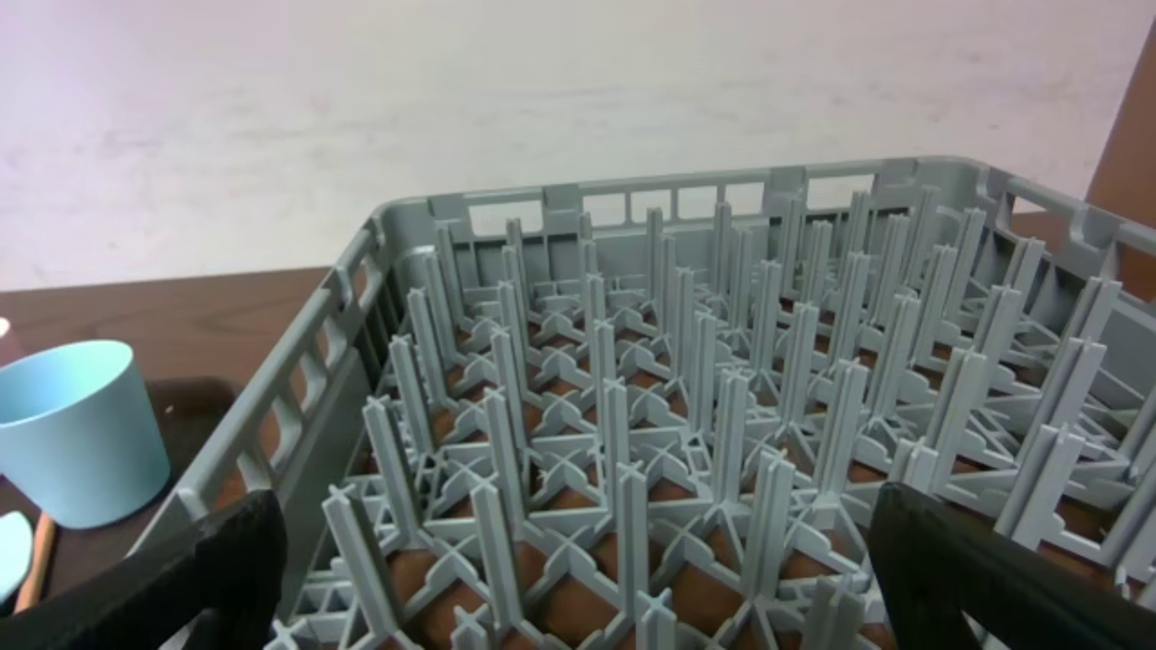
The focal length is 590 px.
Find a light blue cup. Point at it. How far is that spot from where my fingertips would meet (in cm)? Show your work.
Where the fingertips would meet: at (571, 537), depth ≈ 9.5 cm
Light blue cup: at (82, 448), depth ≈ 29.5 cm
Ahead = object depth − fingertip depth = 29.5 − 9.5 = 20.0 cm
Right of the fingertips ≈ -25.0 cm
Down from the fingertips ≈ 3.0 cm
Total distance = √(ahead² + right² + down²) = √(20.0² + (-25.0)² + 3.0²) = 32.2 cm
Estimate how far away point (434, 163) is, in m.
0.573
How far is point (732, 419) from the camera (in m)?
0.266
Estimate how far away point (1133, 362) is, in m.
0.319
